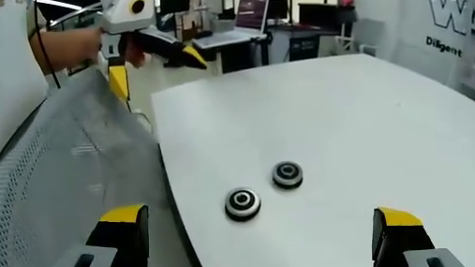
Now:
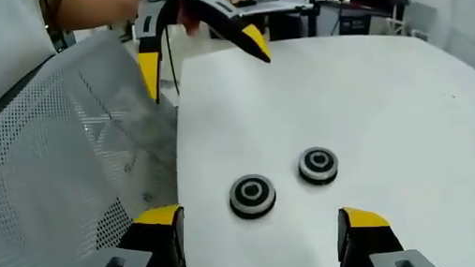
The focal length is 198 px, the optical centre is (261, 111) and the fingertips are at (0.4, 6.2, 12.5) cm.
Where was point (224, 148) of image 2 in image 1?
[208, 168]
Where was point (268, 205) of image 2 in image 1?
[256, 209]
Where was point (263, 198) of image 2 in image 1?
[251, 203]
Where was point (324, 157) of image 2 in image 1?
[291, 168]
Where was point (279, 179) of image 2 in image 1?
[258, 187]
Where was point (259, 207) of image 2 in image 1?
[250, 211]
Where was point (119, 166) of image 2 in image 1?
[117, 192]
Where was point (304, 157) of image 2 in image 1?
[275, 170]
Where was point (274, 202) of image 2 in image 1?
[260, 206]
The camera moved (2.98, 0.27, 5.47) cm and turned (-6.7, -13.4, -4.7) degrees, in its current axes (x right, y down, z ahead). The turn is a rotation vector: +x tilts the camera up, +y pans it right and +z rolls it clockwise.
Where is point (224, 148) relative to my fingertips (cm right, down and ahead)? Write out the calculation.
In image 1: (208, 168)
Lens distortion: too large to triangulate
Depth by eye ≈ 24.5 cm
Right of the camera ≈ -4.7 cm
Down from the camera ≈ 4.7 cm
From the fingertips = (right, down, depth) - fingertips = (-4.7, 4.7, 24.5) - (0.4, 6.2, 12.5) = (-5.1, -1.5, 12.0) cm
Between the fingers? no
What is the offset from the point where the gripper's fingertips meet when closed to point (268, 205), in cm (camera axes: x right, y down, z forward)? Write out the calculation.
In image 1: (256, 209)
Lens distortion: too large to triangulate
Depth by eye ≈ 16.3 cm
Right of the camera ≈ 0.6 cm
Down from the camera ≈ 8.5 cm
From the fingertips = (right, down, depth) - fingertips = (0.6, 8.5, 16.3) - (0.4, 6.2, 12.5) = (0.2, 2.3, 3.8) cm
Between the fingers? no
